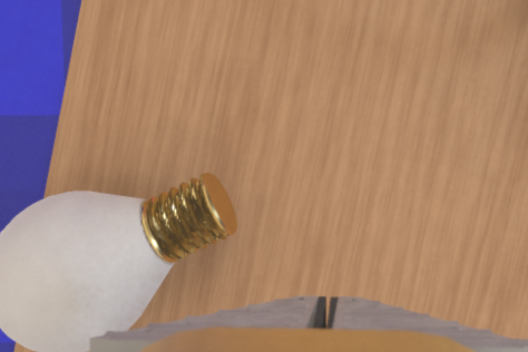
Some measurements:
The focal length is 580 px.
The gap from the gripper tips to the bulb is around 9.1 centimeters.
Distance from the fingertips to pixel (311, 253): 9.8 centimeters.
